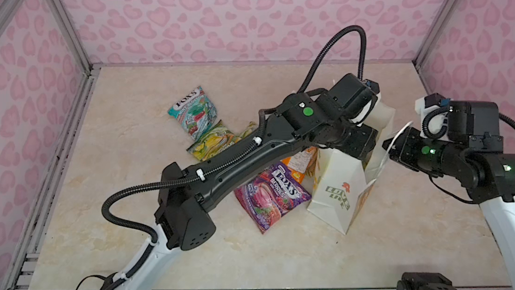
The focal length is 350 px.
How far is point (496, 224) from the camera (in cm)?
46.0
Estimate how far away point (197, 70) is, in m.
1.219
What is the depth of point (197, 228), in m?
0.515
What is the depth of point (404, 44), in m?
1.219
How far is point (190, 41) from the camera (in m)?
1.189
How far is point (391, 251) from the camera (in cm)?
84.0
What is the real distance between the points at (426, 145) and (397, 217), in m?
0.367
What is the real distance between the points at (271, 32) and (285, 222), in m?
0.601
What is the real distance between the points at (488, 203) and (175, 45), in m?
0.969
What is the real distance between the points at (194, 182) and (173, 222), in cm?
8.6
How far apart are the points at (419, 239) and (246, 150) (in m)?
0.611
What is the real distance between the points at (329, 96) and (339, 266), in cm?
46.4
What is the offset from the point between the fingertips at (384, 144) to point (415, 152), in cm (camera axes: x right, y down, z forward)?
1.0, 0.0, -10.8
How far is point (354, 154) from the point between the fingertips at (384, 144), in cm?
11.1
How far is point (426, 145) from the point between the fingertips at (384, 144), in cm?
12.4
